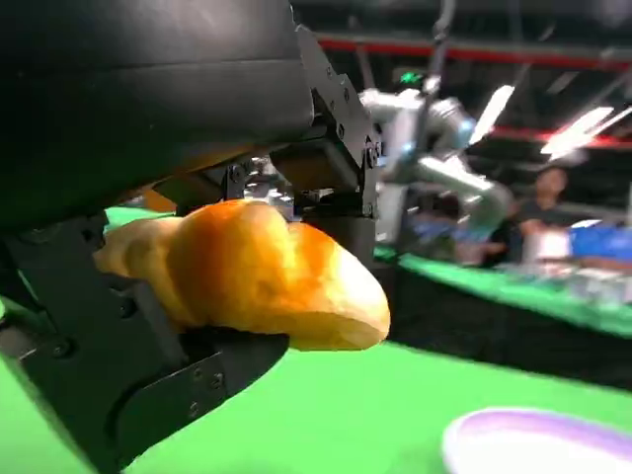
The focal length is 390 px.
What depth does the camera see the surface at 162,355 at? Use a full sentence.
The camera depth at the surface at 162,355 is 8.9 cm.
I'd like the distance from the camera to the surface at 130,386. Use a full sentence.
The surface at 130,386 appears at a camera distance of 8.4 cm.
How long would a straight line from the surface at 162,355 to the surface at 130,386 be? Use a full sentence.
Taking depth into account, the surface at 162,355 and the surface at 130,386 are 0.9 cm apart.
